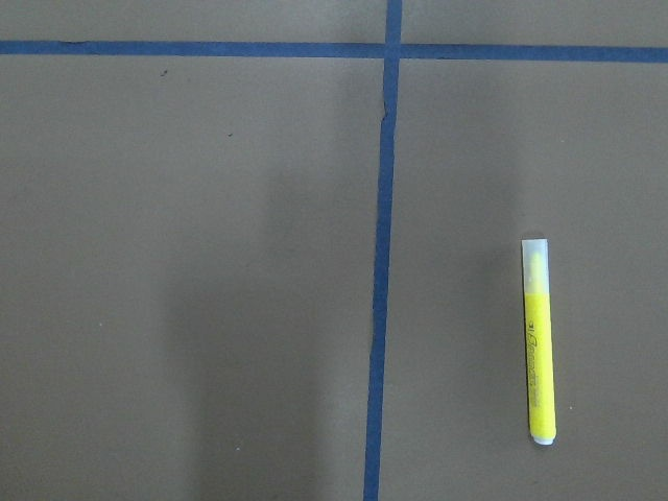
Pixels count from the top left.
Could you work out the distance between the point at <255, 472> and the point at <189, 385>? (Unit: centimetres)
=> about 7.6 centimetres
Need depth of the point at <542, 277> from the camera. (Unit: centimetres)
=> about 31.6 centimetres
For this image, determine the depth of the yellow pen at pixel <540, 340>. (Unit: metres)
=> about 0.316 metres
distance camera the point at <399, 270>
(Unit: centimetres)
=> about 33.0 centimetres
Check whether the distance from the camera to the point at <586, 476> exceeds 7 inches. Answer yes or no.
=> yes
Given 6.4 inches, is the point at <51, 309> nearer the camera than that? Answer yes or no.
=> no
